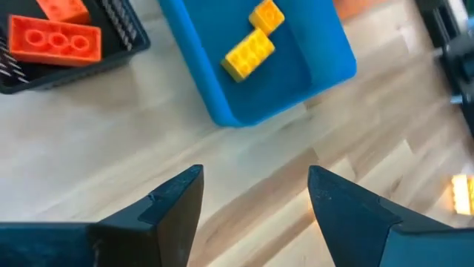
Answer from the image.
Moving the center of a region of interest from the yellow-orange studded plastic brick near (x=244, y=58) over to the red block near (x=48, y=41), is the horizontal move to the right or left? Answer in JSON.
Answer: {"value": "left"}
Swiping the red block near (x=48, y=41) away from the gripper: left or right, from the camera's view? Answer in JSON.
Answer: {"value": "left"}
